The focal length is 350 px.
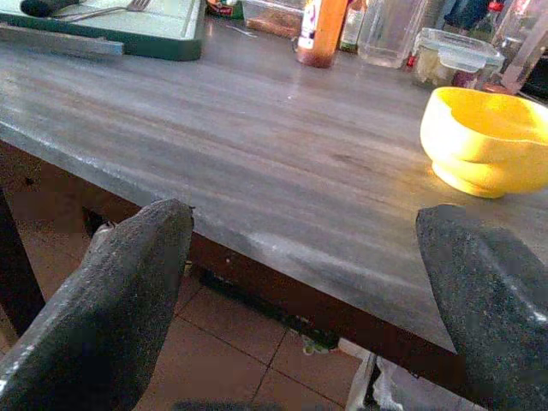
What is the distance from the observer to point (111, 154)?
8.33 inches

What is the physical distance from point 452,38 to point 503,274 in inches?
21.17

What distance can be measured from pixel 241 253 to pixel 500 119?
0.805ft

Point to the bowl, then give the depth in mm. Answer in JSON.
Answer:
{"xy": [484, 138], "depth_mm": 202}

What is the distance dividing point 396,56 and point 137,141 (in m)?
0.46

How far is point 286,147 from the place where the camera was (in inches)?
10.32

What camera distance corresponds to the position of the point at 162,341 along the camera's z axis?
78 mm

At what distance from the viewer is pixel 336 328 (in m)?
0.18

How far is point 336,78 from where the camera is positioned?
1.469ft

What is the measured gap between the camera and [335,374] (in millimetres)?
882

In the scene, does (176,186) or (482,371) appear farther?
(176,186)

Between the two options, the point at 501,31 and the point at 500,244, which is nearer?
the point at 500,244

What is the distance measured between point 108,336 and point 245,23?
64.7 cm

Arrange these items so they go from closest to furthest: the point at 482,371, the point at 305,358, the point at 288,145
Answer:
1. the point at 482,371
2. the point at 288,145
3. the point at 305,358

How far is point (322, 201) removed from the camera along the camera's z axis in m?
0.21

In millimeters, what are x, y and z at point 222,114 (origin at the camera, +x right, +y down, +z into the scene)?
(-44, -71, 292)

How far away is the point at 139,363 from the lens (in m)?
0.07

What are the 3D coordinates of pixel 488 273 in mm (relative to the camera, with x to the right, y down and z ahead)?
(42, 15, 68)
